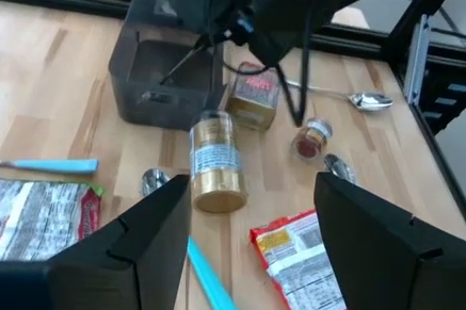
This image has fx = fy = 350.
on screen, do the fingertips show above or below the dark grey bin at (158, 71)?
Below.
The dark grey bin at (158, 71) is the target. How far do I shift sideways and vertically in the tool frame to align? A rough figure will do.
11 centimeters left, 4 centimeters down.
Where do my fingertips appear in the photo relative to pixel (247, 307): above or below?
Above.
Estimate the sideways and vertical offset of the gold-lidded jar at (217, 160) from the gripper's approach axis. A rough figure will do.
2 centimeters left, 10 centimeters down.
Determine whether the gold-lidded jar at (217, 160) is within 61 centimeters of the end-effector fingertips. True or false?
True.
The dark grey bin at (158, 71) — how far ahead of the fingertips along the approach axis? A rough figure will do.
Around 42 centimeters.
